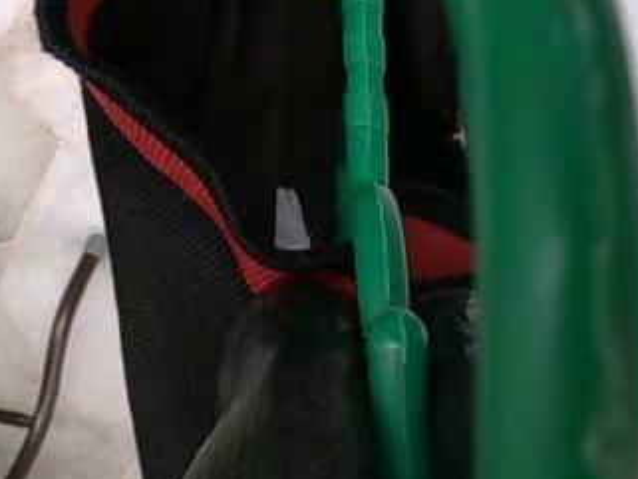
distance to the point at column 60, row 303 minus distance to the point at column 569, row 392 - 82 cm.
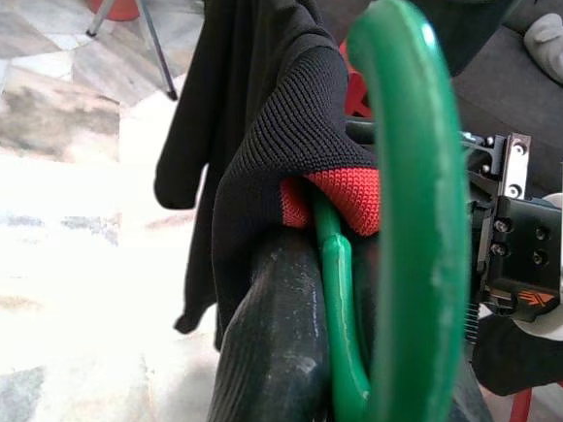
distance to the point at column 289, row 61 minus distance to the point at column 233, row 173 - 4 cm.
